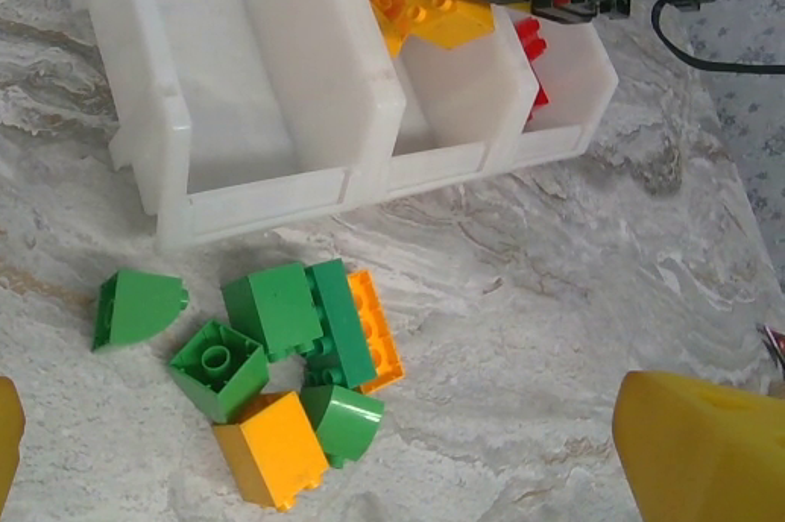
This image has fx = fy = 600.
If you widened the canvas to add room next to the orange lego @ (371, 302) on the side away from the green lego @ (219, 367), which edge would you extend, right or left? right
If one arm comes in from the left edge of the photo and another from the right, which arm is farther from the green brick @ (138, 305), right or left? right
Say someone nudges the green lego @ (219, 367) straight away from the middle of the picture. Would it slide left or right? left
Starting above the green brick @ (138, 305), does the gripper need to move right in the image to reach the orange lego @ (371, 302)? yes
